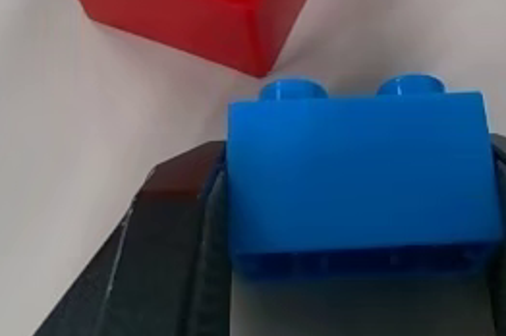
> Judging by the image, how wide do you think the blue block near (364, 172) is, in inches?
around 0.8 inches
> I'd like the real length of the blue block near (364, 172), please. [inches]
around 1.2 inches
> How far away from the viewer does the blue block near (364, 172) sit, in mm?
around 86 millimeters
